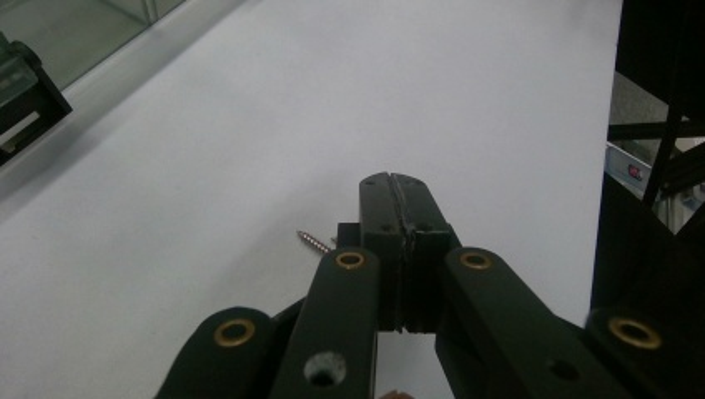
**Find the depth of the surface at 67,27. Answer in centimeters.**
Approximately 10.1 cm.

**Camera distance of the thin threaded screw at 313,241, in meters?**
The thin threaded screw at 313,241 sits about 0.115 m away.

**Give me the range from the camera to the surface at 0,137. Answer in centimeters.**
Close to 9.3 cm.

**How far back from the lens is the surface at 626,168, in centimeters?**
It's 106.4 cm away.

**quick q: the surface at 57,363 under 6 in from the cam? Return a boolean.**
true

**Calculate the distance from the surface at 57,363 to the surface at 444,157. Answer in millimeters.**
It's about 138 mm.

